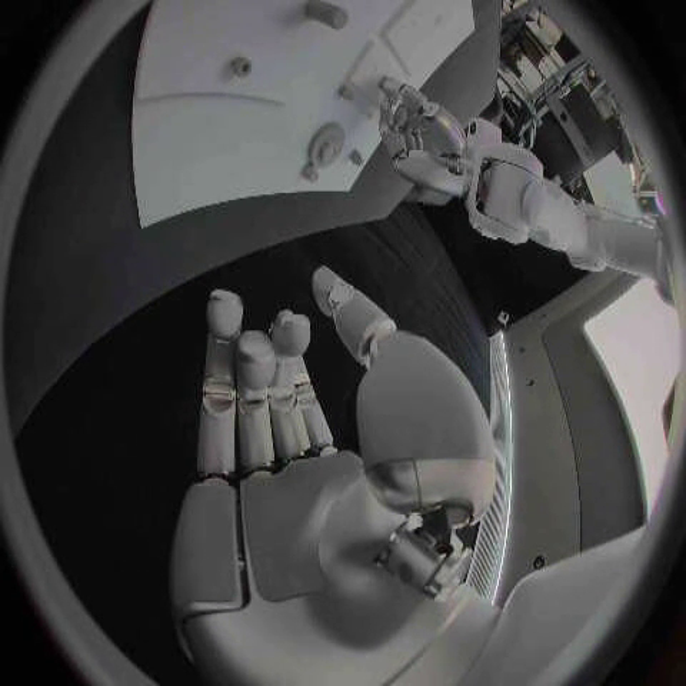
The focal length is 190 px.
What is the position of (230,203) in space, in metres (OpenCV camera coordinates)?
(-0.141, -0.148, 0.210)

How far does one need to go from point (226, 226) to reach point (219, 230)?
0.038ft

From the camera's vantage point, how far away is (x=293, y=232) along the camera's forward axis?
382 millimetres

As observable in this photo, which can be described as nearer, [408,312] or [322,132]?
[322,132]

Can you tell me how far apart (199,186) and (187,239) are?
6.9cm

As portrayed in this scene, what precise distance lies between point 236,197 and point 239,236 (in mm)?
74

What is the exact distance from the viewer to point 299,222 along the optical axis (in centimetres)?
36.8

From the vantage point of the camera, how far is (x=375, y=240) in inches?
50.17

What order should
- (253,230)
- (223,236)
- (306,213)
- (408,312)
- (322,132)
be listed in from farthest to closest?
1. (408,312)
2. (306,213)
3. (253,230)
4. (223,236)
5. (322,132)

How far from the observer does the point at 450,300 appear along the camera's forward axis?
1.716 metres

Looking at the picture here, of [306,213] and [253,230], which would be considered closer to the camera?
[253,230]

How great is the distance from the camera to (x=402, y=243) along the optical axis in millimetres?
1431

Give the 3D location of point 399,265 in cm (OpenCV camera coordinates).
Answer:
(46.9, -46.5, 136.9)

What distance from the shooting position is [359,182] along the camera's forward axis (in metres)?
0.396

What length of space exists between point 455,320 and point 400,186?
1494 mm

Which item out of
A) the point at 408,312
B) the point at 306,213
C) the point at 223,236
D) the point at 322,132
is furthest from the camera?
the point at 408,312

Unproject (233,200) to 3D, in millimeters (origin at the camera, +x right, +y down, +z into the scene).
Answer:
(-137, -151, 211)

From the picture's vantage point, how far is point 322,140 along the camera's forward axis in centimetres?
20.8

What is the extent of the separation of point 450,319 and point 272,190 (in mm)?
1853

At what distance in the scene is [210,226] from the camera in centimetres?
21.1

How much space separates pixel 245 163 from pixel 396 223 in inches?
59.72

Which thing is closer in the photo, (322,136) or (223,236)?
(322,136)

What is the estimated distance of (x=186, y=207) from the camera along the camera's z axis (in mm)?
155
